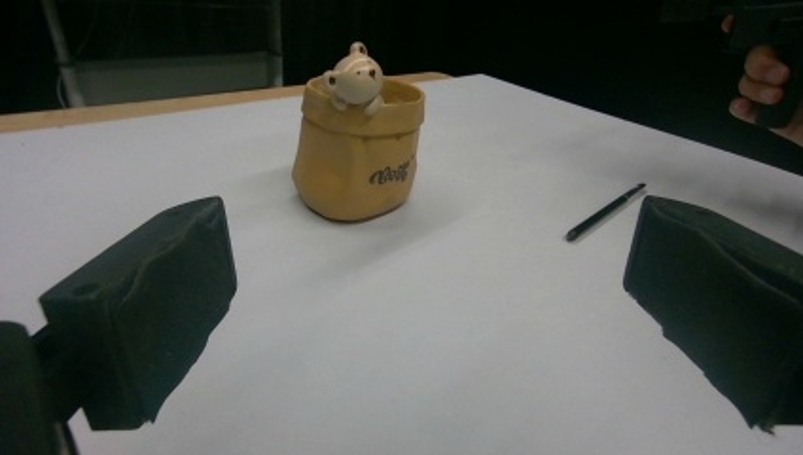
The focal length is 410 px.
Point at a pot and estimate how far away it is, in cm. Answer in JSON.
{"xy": [356, 150], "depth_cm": 24.4}
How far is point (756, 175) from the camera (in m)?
0.465
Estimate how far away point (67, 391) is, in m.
0.054
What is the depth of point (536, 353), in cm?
19.7
